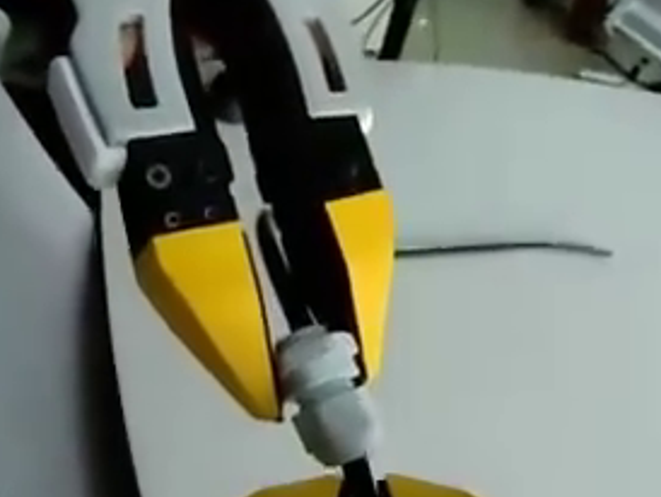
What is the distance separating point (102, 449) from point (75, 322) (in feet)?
0.286

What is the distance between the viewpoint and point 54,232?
0.308 meters

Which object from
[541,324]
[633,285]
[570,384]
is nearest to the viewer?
[570,384]

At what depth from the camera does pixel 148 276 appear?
0.356 ft

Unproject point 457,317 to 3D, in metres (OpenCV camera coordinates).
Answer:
(0.095, 0.052, 0.373)

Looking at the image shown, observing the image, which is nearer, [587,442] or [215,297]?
[215,297]

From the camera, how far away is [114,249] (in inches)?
13.53

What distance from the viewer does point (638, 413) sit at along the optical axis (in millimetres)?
344

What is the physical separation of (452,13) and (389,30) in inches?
91.41

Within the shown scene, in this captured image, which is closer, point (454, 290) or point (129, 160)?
point (129, 160)

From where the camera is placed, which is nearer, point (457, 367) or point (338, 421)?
point (338, 421)

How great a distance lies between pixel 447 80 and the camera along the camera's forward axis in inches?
24.33

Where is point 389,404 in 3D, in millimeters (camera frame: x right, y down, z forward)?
(37, 100, 315)

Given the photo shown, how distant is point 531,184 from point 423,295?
0.720 feet

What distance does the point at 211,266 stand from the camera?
0.109 meters

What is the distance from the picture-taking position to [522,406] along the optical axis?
0.333m

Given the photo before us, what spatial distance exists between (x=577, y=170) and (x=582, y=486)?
0.388 m

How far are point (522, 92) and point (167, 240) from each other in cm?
66.3

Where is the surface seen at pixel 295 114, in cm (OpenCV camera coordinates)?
(-0.9, -3.5, 13.0)

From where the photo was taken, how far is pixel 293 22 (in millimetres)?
135

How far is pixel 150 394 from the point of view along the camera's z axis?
0.283 m

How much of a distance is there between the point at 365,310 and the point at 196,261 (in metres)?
0.044

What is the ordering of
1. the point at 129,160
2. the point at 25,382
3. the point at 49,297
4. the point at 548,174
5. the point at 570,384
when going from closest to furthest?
1. the point at 129,160
2. the point at 25,382
3. the point at 49,297
4. the point at 570,384
5. the point at 548,174
